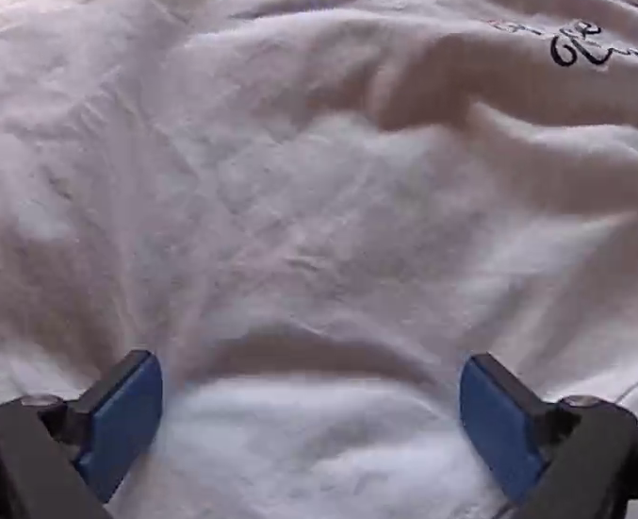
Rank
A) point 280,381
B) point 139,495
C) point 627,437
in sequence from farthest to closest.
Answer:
point 280,381 → point 139,495 → point 627,437

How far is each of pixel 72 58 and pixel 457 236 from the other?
14.6 centimetres

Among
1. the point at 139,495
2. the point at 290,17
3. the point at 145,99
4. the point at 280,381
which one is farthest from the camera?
the point at 290,17

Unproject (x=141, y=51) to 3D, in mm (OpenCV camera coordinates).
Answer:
(-63, -73, 235)

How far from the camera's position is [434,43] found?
0.23 m

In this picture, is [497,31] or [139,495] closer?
[139,495]

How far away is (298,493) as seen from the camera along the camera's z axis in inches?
5.50

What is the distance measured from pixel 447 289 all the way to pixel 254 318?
4.9 centimetres

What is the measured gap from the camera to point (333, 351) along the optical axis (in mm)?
164

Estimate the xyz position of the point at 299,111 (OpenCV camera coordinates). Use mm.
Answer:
(-6, -46, 218)

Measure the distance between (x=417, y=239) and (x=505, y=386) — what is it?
0.07m

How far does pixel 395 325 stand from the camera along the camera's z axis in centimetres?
17.0

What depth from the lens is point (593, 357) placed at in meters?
0.16

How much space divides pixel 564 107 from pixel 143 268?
0.15 metres

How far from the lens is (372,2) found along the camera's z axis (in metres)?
0.27

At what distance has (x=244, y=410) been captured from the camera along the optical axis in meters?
0.15

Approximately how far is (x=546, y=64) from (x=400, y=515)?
0.523 ft

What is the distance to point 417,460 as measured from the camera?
0.15 meters

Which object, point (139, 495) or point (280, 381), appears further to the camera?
point (280, 381)

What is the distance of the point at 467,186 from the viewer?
202 mm

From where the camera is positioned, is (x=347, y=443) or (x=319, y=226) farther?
(x=319, y=226)

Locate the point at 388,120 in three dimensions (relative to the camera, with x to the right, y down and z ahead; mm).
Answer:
(22, -44, 218)
